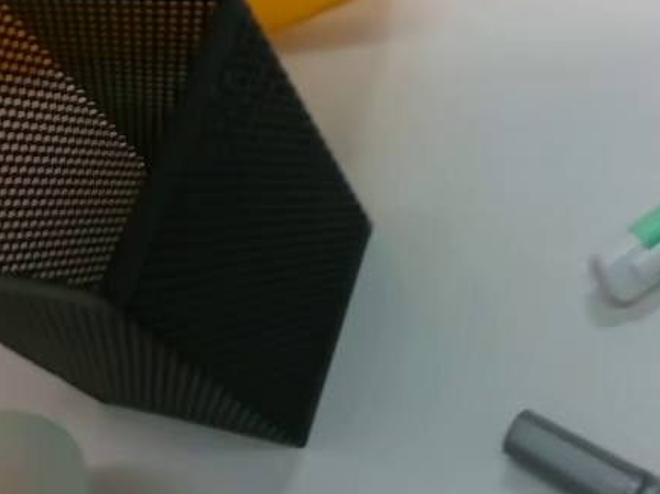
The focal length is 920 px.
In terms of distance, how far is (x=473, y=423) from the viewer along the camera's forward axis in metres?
0.24

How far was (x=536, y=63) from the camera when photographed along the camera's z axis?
29.0 centimetres

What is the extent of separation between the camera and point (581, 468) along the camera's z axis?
0.713 feet

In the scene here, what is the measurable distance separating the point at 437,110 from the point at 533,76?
3.0 centimetres

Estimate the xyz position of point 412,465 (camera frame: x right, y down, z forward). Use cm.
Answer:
(2.2, 5.8, 24.3)

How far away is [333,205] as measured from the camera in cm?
25.1

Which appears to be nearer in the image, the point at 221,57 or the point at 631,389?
the point at 221,57

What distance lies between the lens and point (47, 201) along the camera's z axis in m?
0.25

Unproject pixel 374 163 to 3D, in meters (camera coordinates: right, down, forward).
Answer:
(0.014, -0.026, 0.292)

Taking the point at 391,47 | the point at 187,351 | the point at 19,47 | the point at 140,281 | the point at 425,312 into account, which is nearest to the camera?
the point at 140,281

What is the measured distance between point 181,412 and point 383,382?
0.06 m

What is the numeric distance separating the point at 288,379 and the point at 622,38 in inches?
5.70

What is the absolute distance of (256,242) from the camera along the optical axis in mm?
212

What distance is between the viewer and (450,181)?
280 mm

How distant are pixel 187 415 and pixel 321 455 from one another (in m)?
0.04

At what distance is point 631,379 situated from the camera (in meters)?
0.24

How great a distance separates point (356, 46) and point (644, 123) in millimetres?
99

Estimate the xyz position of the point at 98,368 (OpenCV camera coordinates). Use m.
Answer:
(-0.058, 0.030, 0.228)

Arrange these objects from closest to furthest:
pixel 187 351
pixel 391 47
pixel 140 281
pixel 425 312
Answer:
pixel 140 281 < pixel 187 351 < pixel 425 312 < pixel 391 47

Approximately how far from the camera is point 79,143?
257mm

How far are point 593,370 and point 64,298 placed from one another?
0.14 metres

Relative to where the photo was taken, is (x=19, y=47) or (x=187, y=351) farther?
(x=19, y=47)

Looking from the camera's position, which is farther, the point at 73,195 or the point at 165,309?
the point at 73,195
